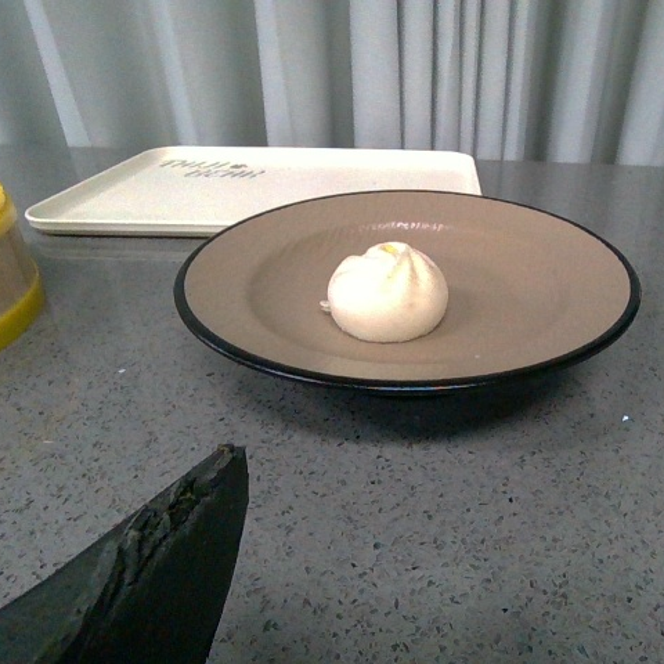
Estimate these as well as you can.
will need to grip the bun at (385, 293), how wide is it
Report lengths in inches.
2.2 inches

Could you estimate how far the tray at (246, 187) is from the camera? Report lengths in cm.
56.7 centimetres

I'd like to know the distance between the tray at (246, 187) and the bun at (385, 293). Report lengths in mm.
382 millimetres

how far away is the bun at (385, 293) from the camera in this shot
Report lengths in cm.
24.7 centimetres

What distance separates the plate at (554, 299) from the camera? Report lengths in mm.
283 millimetres

